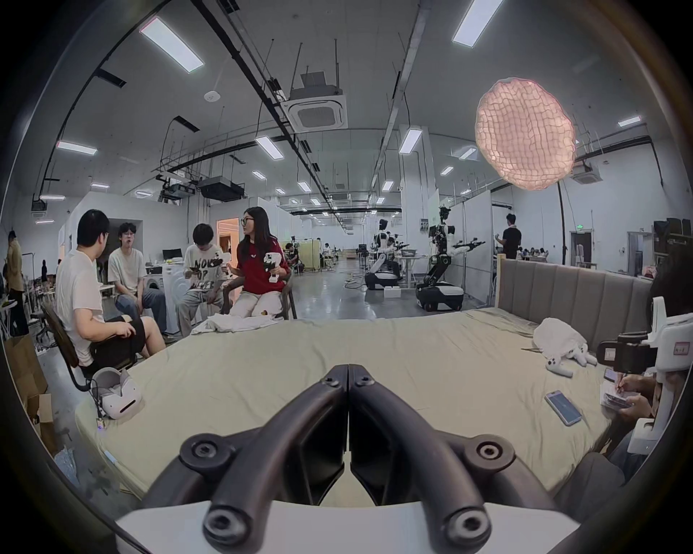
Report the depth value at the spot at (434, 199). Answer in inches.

About 159.4 inches

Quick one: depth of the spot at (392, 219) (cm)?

About 761.9 centimeters

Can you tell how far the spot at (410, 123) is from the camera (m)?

About 5.330 meters

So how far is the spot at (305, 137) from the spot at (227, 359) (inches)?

About 299.8 inches

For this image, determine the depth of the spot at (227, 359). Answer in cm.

About 71.8 centimeters

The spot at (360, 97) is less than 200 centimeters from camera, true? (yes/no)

No

